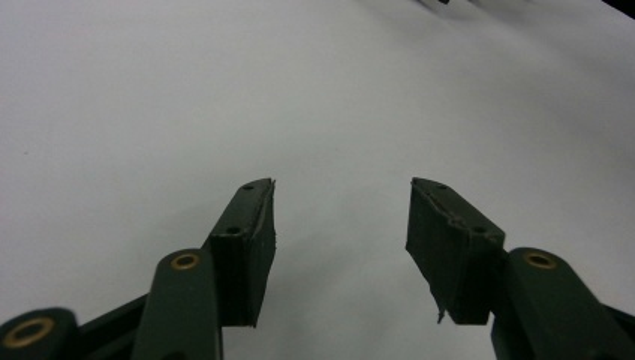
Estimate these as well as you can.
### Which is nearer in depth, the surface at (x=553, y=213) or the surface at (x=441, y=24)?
the surface at (x=553, y=213)

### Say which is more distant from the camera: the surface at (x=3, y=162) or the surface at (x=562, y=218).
the surface at (x=562, y=218)

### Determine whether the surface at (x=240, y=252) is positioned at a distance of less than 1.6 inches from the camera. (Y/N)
N

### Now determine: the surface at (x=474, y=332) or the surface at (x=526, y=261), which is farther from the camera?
the surface at (x=474, y=332)

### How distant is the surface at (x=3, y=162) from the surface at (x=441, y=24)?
12.0 inches

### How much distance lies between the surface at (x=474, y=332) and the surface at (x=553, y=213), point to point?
3.7 inches

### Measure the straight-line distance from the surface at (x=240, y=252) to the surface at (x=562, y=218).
7.1 inches

